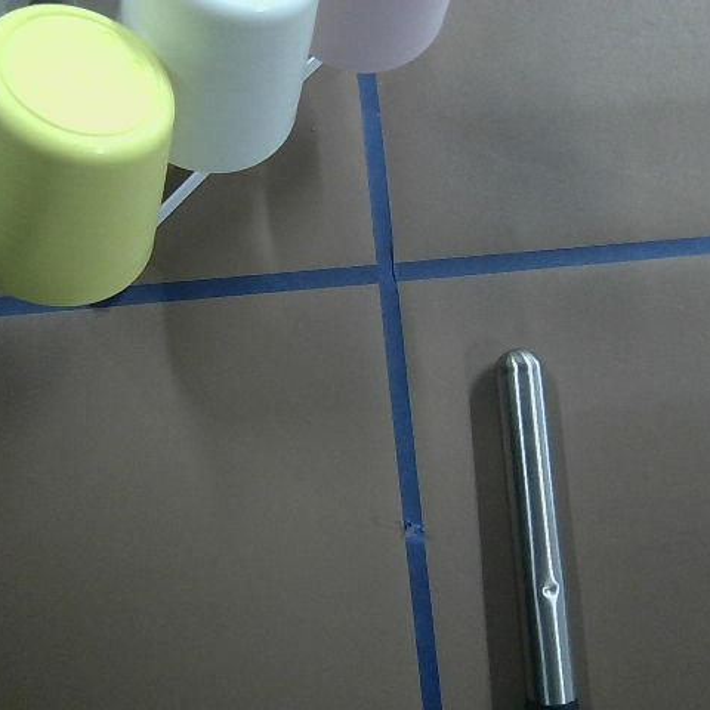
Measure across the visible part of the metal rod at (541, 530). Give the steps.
Physical span ≈ 1.9 cm
Opposite edges: (519, 533), (557, 528)
Span in pixels = √((557 - 519)² + (533 - 528)²) = 38 px
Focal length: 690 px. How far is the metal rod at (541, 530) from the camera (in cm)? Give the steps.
Depth = focal length × physical span / span in pixels = 690 × 1.9 / 38 = 34.5 cm
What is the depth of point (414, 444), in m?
0.354
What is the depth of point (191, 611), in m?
0.341
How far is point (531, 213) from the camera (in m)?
0.364
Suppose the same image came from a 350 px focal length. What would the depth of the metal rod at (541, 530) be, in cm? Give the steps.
Depth = focal length × physical span / span in pixels = 350 × 1.9 / 38 = 17.5 cm
